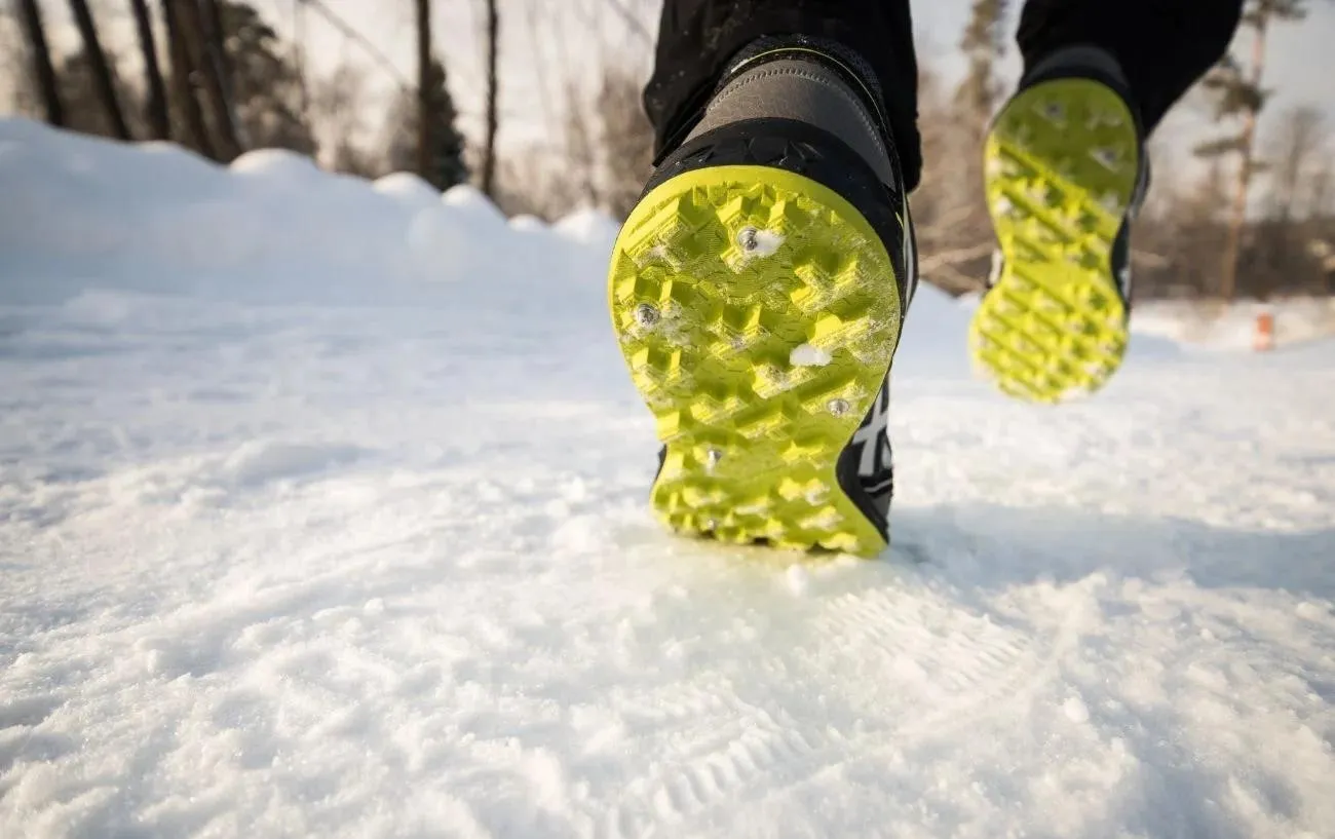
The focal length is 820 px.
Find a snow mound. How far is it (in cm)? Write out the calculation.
Location: (278, 165)
Edge pixels: (232, 160), (326, 176)
Span in pixels = √((326 − 232)² + (176 − 160)²) = 95 px
Physical span ≈ 51.1 cm
Distance from the camera = focal length × physical span / span in pixels = 820 × 51.1 / 95 = 441.1 cm
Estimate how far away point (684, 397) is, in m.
1.391
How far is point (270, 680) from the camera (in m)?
1.233
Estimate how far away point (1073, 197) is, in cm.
200.9
